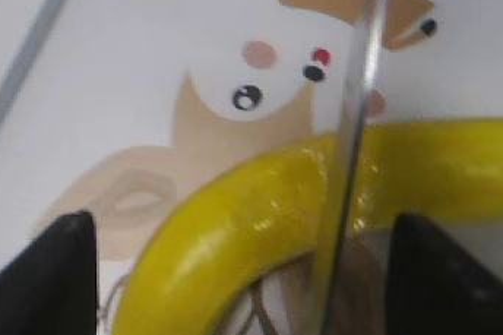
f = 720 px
Question: How far does the TCP still need to travel forward to reach the level of the banana in centimetres? Answer in JSON.
Answer: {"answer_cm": 9.8}

Question: lateral offset of the banana from the gripper fingers in centimetres? Answer in JSON. Use signs: + is right.
Answer: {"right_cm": 0.4}

